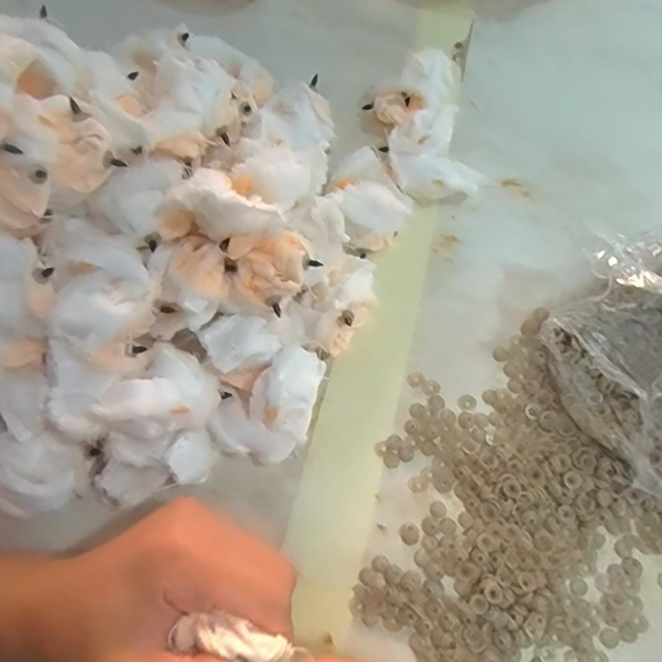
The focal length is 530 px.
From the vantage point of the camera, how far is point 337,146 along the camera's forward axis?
37.1cm

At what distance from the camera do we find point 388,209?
1.066 ft

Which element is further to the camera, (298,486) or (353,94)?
(353,94)

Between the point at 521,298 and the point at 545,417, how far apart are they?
0.078m

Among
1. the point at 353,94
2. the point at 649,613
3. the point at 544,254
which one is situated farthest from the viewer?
the point at 353,94

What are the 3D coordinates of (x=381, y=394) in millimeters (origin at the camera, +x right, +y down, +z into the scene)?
(30, 38, 315)

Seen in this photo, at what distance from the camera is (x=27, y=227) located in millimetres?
272

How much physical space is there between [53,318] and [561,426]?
0.913 ft

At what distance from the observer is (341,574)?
0.920ft

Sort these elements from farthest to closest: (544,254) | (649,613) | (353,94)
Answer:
(353,94)
(544,254)
(649,613)

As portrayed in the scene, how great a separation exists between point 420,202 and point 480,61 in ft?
0.465

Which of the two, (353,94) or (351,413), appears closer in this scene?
(351,413)

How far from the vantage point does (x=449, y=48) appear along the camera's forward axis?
412 millimetres

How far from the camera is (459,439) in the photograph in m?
0.303

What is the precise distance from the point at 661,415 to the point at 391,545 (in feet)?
0.544

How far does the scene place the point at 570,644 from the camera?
0.267 metres

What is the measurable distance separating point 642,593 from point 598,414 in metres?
0.092

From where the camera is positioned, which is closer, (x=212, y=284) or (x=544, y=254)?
(x=212, y=284)

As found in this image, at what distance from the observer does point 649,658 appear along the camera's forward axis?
26.5cm

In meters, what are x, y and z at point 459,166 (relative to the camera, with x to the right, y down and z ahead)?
(0.085, -0.109, 0.351)

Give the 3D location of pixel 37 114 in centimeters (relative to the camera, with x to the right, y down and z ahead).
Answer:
(-14.5, -10.7, 26.2)

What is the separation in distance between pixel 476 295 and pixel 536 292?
3.8 centimetres

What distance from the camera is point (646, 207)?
1.175 ft
